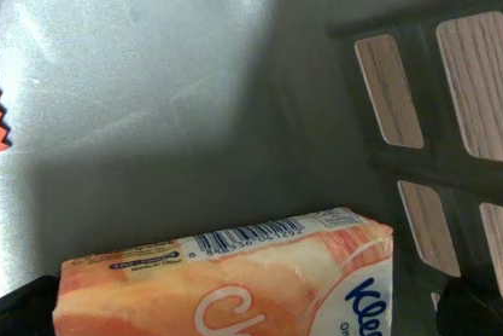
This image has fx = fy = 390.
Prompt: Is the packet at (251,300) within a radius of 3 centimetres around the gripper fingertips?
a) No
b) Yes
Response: b

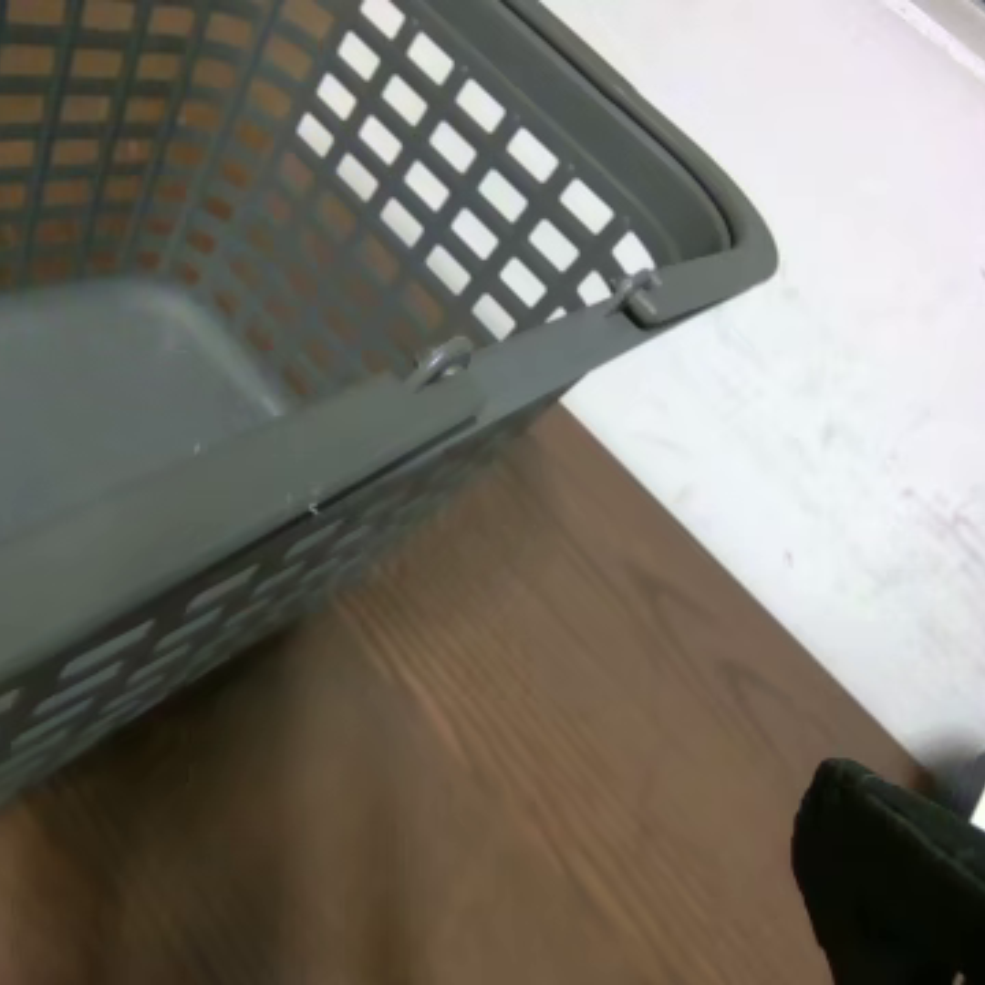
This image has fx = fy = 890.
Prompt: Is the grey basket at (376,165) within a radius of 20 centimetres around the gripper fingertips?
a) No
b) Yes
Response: a

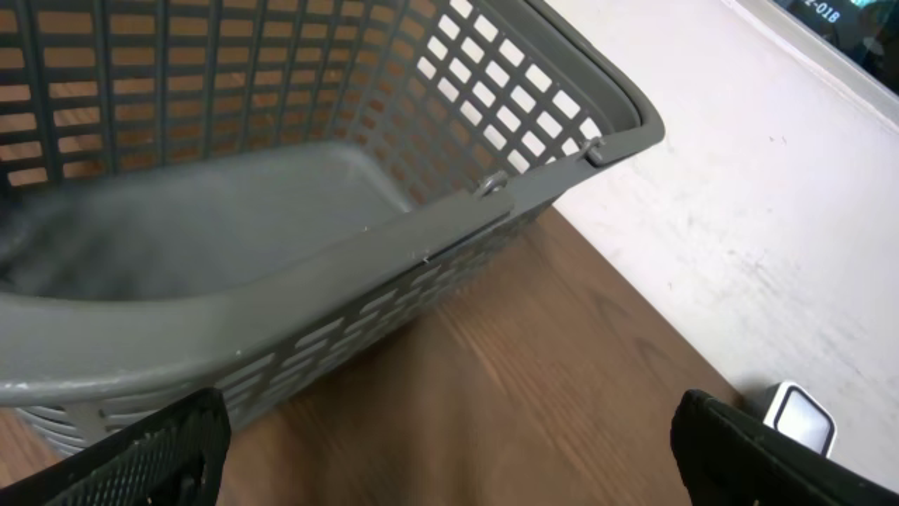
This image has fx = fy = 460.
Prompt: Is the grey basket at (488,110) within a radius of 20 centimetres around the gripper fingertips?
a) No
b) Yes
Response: a

